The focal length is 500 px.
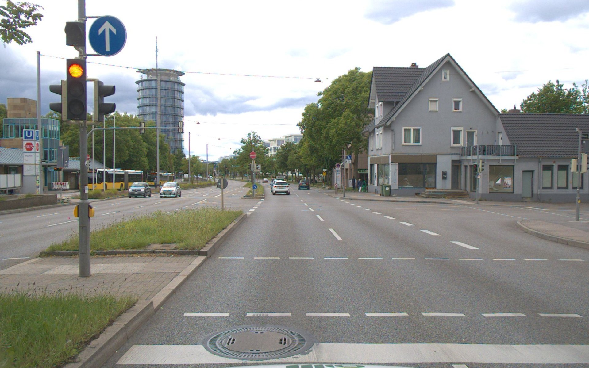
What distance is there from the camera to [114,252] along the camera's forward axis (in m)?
9.64

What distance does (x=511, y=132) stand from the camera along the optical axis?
138 ft

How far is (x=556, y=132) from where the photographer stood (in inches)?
1657

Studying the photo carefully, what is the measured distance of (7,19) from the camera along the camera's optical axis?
345 cm

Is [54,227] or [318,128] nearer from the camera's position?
[54,227]

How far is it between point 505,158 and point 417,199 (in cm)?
813

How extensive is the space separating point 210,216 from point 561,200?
1370 inches

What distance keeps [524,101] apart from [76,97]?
53596mm

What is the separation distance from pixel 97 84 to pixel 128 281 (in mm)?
2858

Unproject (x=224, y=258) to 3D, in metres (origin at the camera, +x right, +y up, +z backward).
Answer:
(-1.47, -1.46, -9.72)

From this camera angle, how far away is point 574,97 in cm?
4908

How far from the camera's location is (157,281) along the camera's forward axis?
284 inches

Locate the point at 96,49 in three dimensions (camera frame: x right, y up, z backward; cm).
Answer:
(-308, 191, -753)

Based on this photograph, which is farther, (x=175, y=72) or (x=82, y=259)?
(x=175, y=72)

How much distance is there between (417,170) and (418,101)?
8.99 meters

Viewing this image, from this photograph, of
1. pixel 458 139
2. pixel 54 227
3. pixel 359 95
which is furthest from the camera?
pixel 359 95

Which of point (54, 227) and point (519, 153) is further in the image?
point (519, 153)

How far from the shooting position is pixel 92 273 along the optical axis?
302 inches

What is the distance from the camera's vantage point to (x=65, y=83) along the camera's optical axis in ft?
24.3

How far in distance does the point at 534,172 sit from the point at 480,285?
3668 centimetres

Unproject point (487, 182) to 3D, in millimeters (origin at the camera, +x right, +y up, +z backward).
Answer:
(15193, -153, -39995)

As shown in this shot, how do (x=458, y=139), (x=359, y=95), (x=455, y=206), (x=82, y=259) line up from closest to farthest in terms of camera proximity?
(x=82, y=259)
(x=455, y=206)
(x=458, y=139)
(x=359, y=95)

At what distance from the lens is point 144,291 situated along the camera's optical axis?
6626 millimetres
